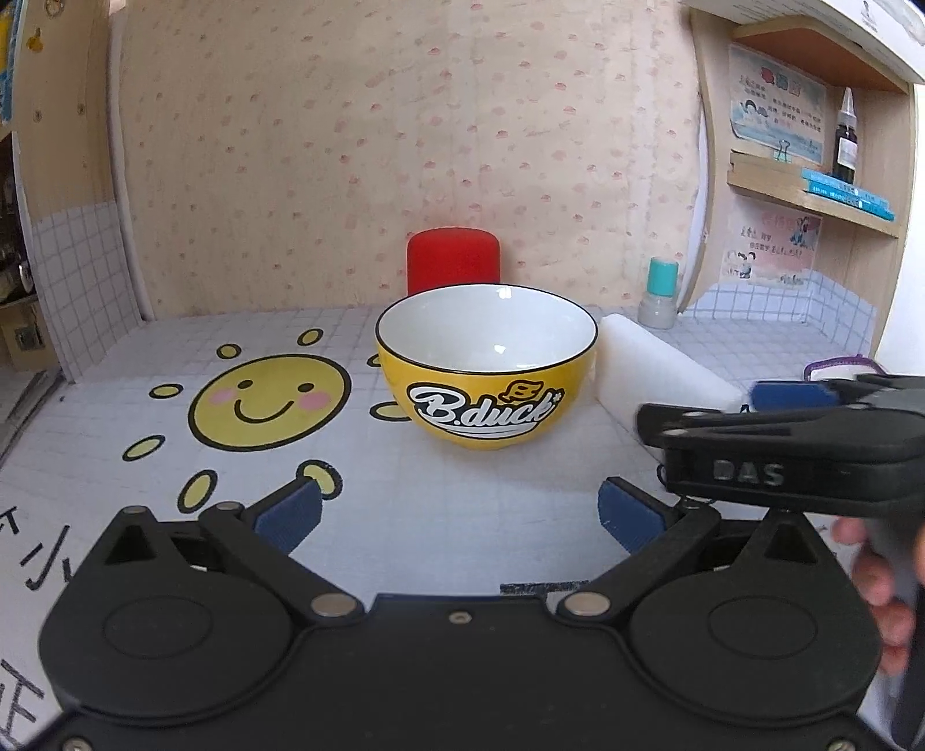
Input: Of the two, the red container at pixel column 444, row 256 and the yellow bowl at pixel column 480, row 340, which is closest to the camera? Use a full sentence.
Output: The red container at pixel column 444, row 256 and the yellow bowl at pixel column 480, row 340 differ in depth, and the closer of them is the yellow bowl.
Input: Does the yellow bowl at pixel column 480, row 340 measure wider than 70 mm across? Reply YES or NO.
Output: YES
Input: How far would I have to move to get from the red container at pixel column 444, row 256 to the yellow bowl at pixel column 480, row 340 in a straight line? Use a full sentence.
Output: The red container at pixel column 444, row 256 and the yellow bowl at pixel column 480, row 340 sit about 9.4 cm from each other.
